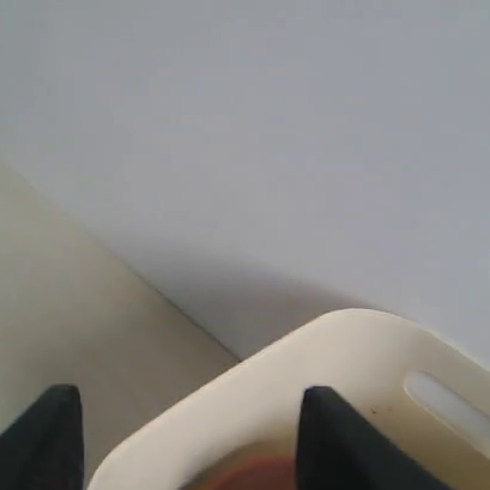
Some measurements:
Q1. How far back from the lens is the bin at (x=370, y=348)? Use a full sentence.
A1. Looking through the camera, the bin at (x=370, y=348) is about 37.9 cm away.

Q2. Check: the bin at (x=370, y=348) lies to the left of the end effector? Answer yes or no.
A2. no

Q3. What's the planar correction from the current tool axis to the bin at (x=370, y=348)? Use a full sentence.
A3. The in-plane displacement from the gripper axis to the bin at (x=370, y=348) amounts to 11.8 cm to the right and 10.9 cm down.

